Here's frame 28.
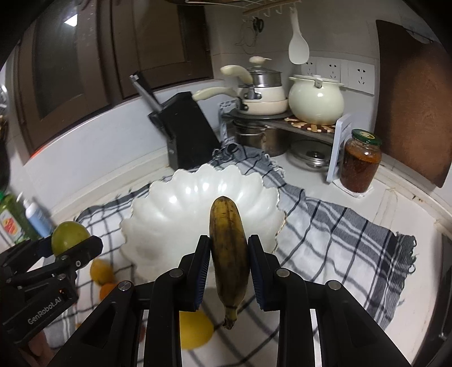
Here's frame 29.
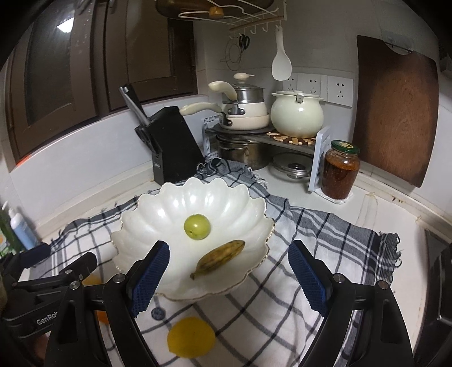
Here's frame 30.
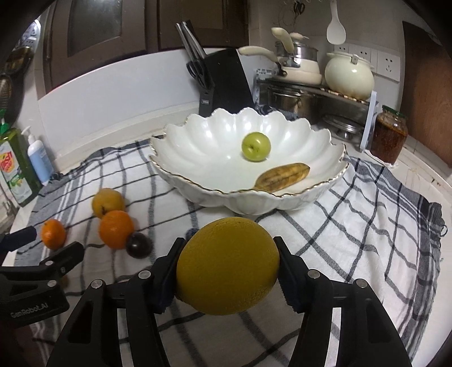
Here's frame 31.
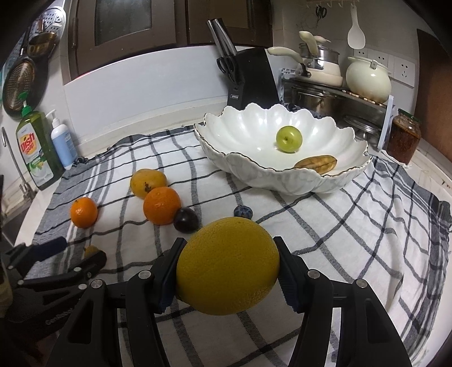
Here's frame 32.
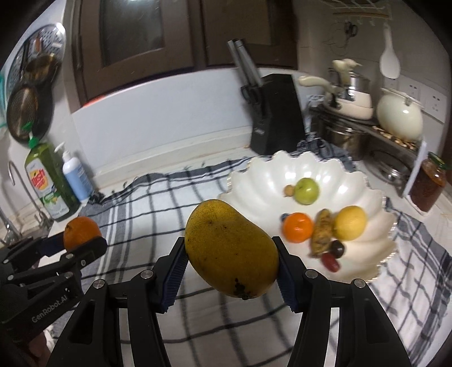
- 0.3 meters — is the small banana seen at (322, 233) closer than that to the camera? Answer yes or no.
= Yes.
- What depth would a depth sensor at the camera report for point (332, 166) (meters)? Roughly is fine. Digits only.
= 0.31
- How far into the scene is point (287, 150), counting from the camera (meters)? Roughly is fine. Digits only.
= 0.47
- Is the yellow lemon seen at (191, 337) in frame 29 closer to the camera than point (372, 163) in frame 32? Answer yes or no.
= Yes.
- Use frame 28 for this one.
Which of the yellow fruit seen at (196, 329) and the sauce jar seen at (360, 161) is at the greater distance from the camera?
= sauce jar
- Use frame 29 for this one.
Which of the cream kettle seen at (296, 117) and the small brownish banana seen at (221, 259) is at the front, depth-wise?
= small brownish banana
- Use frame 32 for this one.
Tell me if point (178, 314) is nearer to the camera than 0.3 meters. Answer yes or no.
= Yes.
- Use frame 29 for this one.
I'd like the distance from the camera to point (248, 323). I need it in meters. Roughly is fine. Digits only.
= 0.19
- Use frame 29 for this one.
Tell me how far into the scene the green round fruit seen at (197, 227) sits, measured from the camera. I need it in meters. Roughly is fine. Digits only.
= 0.31
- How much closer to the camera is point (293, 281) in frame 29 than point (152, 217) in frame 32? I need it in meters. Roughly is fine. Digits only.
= 0.08
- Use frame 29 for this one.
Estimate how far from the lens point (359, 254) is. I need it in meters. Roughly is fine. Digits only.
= 0.26
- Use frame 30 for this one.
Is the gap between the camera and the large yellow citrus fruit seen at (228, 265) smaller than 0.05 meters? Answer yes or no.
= No.
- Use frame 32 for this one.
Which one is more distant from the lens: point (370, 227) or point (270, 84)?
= point (270, 84)
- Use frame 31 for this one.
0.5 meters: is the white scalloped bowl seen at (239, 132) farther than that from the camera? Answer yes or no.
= No.
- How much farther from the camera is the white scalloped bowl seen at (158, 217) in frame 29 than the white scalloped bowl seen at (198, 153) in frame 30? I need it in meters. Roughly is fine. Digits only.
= 0.05
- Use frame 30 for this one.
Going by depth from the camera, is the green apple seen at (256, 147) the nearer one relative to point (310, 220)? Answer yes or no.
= No.
